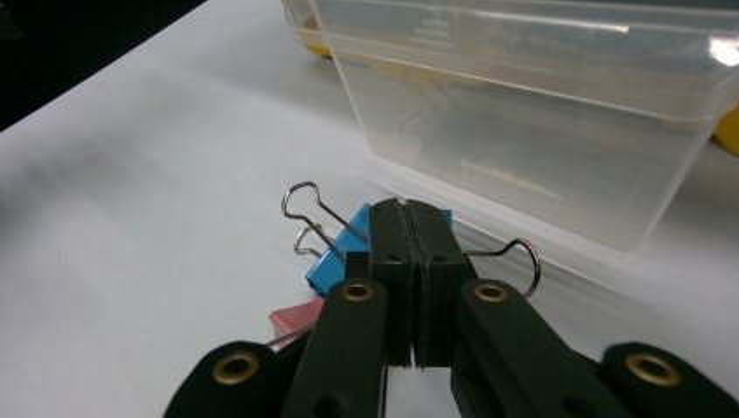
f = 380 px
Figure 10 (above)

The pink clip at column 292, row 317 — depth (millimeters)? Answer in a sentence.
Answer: The pink clip at column 292, row 317 sits about 141 mm away.
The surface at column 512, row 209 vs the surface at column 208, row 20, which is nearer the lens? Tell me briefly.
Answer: I'd say the surface at column 512, row 209.
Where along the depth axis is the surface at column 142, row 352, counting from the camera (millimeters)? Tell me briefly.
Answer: Somewhere near 176 mm.
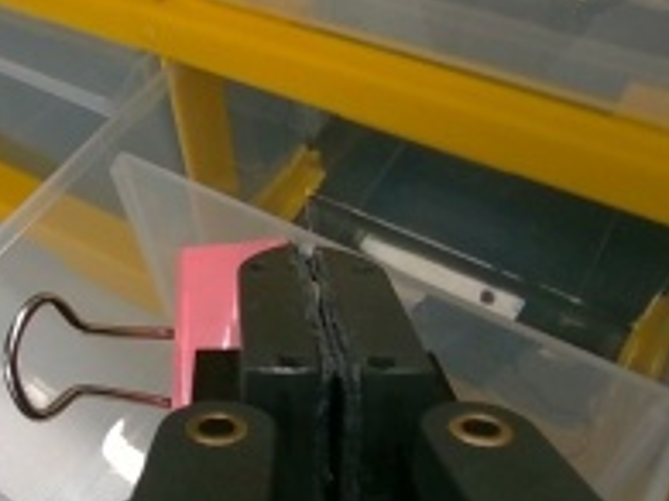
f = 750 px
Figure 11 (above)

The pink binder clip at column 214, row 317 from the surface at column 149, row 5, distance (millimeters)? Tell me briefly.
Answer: I'd say 77 mm.
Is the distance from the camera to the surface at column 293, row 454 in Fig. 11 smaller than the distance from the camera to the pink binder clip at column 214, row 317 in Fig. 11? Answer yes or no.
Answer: yes
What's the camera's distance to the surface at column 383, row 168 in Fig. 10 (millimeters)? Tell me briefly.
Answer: That's 205 mm.
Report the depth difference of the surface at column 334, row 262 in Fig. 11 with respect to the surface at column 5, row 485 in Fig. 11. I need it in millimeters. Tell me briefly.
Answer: Approximately -97 mm.
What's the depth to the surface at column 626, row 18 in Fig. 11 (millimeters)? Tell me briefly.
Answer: Looks like 115 mm.
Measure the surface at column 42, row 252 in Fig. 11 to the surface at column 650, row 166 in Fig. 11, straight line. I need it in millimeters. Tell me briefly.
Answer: I get 112 mm.
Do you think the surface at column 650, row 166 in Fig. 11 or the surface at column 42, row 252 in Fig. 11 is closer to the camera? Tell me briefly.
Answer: I'd say the surface at column 650, row 166 in Fig. 11.
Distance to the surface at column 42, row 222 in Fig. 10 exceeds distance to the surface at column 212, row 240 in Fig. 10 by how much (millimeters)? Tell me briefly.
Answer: 56 mm.
